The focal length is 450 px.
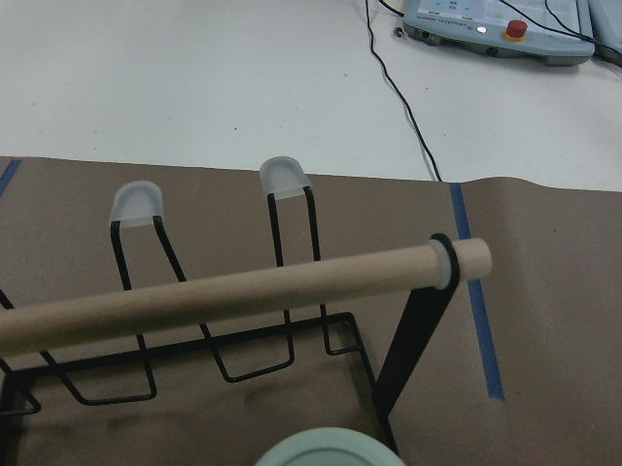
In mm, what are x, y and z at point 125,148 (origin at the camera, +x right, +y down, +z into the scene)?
(-238, -112, 580)

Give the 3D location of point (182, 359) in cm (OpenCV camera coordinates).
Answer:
(-8.8, 8.4, 30.7)

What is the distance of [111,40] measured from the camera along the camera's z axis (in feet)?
2.387

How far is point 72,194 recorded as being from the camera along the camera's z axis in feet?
1.289

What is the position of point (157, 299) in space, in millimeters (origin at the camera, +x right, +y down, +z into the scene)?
(-46, 19, 136)

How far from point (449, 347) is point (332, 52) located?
558mm

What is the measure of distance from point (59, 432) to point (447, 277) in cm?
26.1

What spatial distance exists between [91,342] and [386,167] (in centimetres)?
48.4

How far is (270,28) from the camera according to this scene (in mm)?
765

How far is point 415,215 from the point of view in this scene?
39.3cm

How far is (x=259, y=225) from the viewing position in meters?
0.379

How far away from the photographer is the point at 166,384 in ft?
0.971

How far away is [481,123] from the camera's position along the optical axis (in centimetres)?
63.6

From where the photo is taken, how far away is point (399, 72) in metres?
0.702

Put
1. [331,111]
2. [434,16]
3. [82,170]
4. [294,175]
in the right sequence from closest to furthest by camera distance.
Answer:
[294,175], [82,170], [331,111], [434,16]

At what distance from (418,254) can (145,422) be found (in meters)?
0.222

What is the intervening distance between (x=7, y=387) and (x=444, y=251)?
29.0 cm

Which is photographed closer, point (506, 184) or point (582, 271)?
point (582, 271)

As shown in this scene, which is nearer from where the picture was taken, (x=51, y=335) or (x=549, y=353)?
(x=51, y=335)

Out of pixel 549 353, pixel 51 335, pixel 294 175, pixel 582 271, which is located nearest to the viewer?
pixel 51 335

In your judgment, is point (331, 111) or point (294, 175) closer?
point (294, 175)

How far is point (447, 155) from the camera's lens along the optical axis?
0.594m

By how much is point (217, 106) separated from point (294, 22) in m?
0.256
